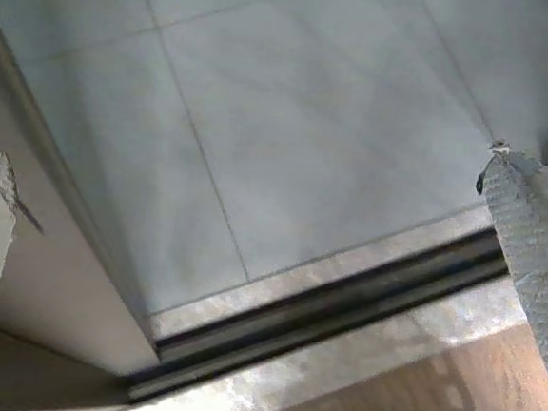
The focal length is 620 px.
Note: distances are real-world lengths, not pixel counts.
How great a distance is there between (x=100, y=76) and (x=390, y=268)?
2.340ft

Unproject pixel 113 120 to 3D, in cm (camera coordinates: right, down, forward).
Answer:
(-33.2, -17.5, 124.0)

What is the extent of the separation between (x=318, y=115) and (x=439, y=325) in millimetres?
483

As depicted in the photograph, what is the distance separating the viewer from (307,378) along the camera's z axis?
3.912 ft

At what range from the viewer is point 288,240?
1254mm

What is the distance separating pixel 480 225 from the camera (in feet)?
4.334

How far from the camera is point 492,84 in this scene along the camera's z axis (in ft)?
4.592

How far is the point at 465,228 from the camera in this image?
52.55 inches

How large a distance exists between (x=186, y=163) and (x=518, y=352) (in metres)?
0.744

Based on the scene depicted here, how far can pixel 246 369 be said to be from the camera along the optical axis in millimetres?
1186

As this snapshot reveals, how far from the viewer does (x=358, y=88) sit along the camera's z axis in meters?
1.341

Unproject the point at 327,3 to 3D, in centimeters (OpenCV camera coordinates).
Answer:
(11.1, -43.9, 136.3)

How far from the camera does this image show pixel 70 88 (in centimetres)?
124.2

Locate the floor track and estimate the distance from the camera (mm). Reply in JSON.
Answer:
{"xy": [348, 295], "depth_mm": 1243}

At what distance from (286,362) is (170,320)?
9.32 inches
